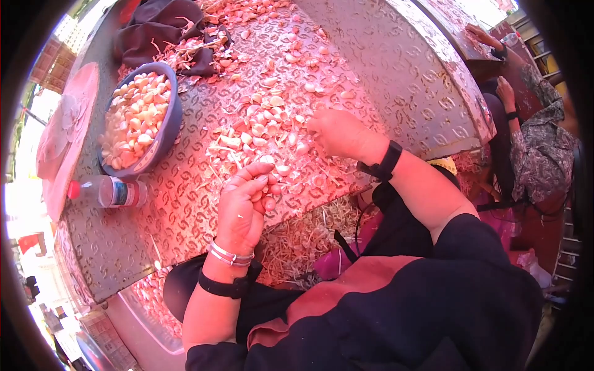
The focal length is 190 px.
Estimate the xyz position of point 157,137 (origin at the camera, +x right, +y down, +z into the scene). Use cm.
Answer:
(-25.2, -10.1, 27.1)

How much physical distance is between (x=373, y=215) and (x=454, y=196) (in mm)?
521

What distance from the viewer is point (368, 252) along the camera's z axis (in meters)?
0.418

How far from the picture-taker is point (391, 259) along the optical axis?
24.6cm

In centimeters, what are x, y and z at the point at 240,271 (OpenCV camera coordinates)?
(-7.6, 10.9, 24.0)

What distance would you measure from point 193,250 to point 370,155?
0.402 m

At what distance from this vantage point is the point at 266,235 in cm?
70.1

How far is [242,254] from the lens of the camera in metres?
0.239

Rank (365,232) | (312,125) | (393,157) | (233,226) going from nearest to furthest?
(233,226)
(393,157)
(312,125)
(365,232)

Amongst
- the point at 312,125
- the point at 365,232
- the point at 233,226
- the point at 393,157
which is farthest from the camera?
the point at 365,232

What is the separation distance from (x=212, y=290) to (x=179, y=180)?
0.266 metres

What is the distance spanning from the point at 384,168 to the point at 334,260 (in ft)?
1.447

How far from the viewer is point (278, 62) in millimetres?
381

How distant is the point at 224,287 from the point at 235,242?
67 millimetres

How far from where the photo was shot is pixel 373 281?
259mm

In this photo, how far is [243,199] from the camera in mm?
233

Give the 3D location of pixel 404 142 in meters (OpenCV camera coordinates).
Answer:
(0.225, -0.105, 0.340)

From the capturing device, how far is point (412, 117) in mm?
282

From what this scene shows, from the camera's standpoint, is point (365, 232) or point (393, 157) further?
point (365, 232)

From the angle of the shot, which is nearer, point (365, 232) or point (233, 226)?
point (233, 226)

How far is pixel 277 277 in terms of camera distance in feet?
2.374

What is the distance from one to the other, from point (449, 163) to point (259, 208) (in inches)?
21.25
